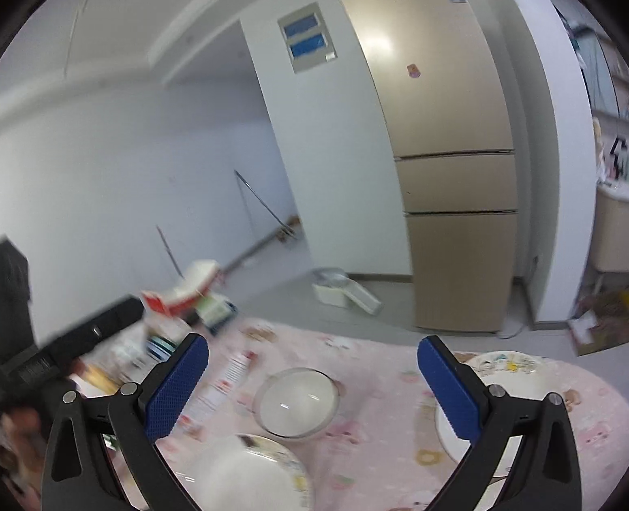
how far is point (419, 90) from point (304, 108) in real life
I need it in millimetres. Straight line: 964 mm.
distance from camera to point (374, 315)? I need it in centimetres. The depth is 156.2 cm.
